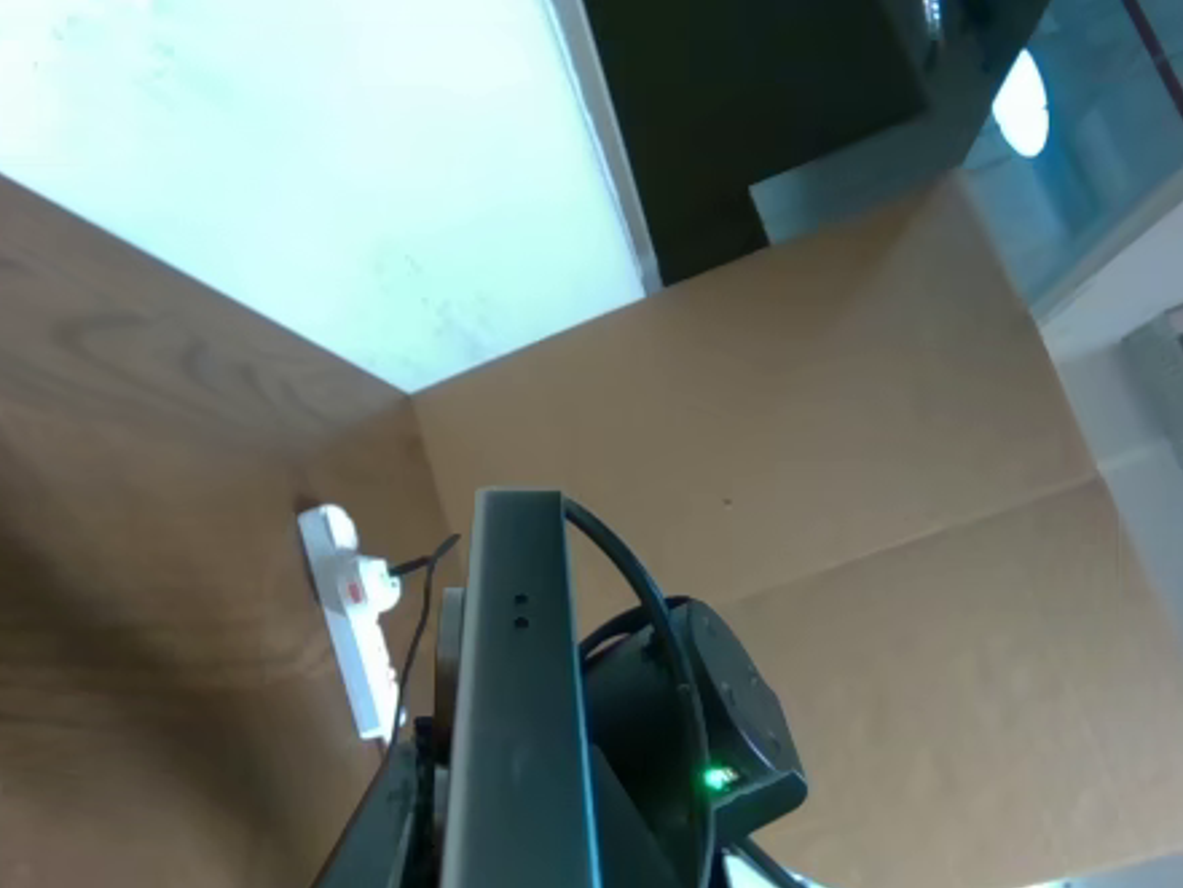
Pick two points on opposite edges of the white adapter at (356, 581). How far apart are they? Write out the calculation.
Physical size: about 19.0 cm
Endpoints: (334, 505), (394, 711)
Apparent size = sqrt((394 - 334)^2 + (711 - 505)^2) = 215 px
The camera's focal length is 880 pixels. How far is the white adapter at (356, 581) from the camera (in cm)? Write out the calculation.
Distance = focal length * physical size / apparent size = 880 * 19.0 / 215 = 77.8 cm
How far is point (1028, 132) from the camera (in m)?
3.086
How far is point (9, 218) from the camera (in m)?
0.548
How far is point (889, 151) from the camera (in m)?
1.080
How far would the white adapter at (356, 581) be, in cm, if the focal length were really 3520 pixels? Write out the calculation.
Distance = focal length * physical size / apparent size = 3520 * 19.0 / 215 = 311.1 cm
